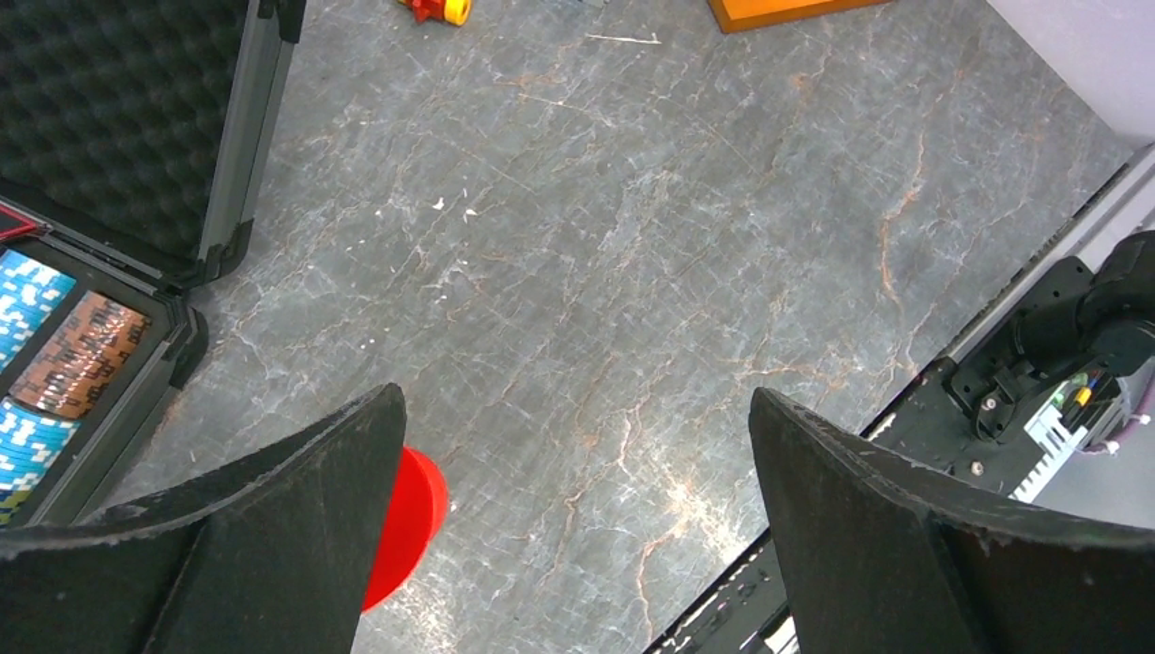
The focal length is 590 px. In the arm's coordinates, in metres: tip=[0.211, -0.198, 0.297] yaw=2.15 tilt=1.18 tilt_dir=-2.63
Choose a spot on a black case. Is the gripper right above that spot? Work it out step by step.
Black case: pixel (142, 81)
Going straight down, the gripper lands at: (525, 468)
Gap right in the image ≈ -0.230 m
Gap up in the image ≈ 0.210 m
Image right, in the arm's axes = (cos(yaw), sin(yaw)) = (cos(2.15), sin(2.15)) = (-0.547, 0.837)
Image up, in the arm's axes = (-sin(yaw), cos(yaw)) = (-0.837, -0.547)
Move = gap right · image right + gap up · image up = -0.230 · (-0.547, 0.837) + 0.210 · (-0.837, -0.547) = (-0.050, -0.307) m
New position = tip + move = (0.211, -0.198) + (-0.050, -0.307) = (0.161, -0.505) m
Length of the move = √((-0.050)² + (-0.307)²) = 0.311 m
Lined up (within 0.02 m)? 0.311 ≥ 0.02, so no
